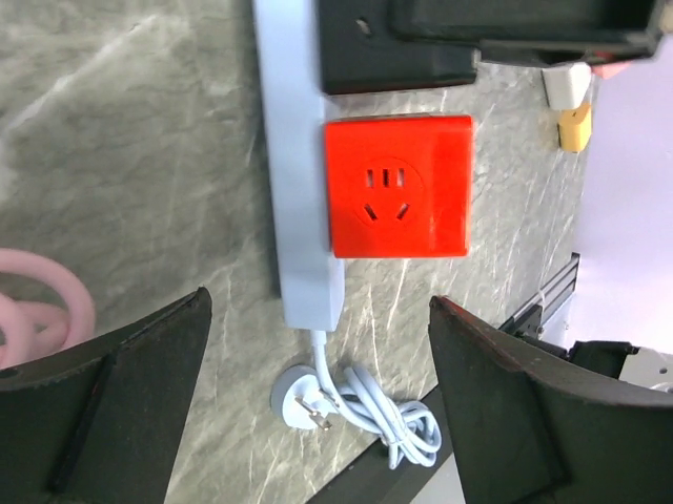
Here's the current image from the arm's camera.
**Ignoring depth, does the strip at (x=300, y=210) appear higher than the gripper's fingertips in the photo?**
Yes

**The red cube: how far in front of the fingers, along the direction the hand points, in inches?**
1.9 in

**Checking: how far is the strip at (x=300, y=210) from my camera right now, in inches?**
7.3 in

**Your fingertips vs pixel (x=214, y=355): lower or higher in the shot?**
Higher

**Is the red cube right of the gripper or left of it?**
Right

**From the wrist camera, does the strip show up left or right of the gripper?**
Left

